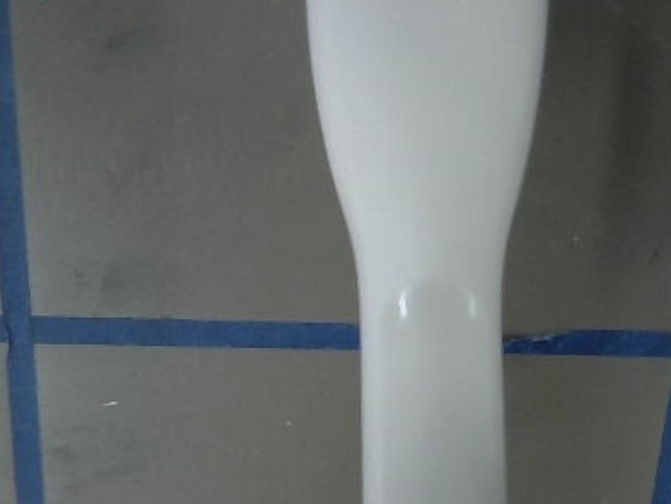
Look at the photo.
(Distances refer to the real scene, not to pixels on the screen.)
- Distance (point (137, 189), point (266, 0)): 7 centimeters
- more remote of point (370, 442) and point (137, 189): point (137, 189)
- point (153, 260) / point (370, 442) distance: 17 centimeters
